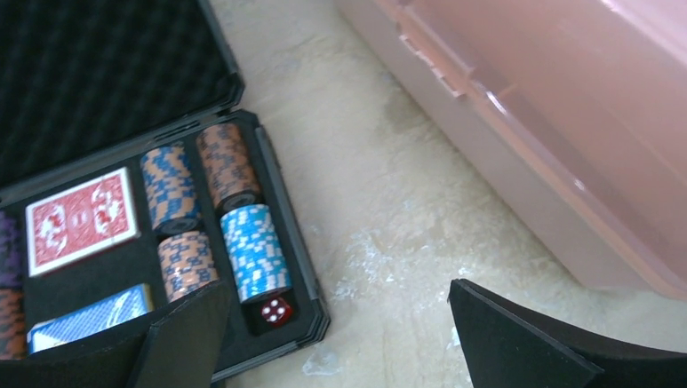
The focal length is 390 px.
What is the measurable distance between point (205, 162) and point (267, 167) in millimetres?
52

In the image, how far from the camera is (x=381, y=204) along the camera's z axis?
14.08 inches

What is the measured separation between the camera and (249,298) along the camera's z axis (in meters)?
0.277

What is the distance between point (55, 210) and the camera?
0.325 metres

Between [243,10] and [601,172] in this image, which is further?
[243,10]

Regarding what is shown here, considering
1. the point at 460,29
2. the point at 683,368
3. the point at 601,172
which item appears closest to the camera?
the point at 683,368

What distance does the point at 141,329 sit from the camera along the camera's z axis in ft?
0.290

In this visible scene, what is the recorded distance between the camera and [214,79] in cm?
35.3

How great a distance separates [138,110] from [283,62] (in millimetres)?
158

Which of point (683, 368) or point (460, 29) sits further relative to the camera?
point (460, 29)

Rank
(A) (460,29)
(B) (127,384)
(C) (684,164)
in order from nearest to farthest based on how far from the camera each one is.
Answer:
(B) (127,384) < (C) (684,164) < (A) (460,29)

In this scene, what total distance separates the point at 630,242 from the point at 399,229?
0.176m

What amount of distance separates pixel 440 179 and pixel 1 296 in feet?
1.225

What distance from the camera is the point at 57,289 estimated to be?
30.5 cm

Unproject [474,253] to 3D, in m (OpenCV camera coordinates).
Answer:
(0.113, 0.052, 0.334)

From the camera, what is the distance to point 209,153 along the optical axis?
319 millimetres

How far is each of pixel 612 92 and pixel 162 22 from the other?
0.331 meters

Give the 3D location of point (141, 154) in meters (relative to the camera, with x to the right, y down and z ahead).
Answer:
(-0.178, -0.035, 0.340)

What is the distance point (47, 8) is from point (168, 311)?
32.7 centimetres

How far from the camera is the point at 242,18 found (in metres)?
0.453

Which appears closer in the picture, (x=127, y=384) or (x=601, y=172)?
(x=127, y=384)

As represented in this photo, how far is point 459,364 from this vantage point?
1.004 feet

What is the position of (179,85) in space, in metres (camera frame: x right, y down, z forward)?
(-0.148, -0.098, 0.349)
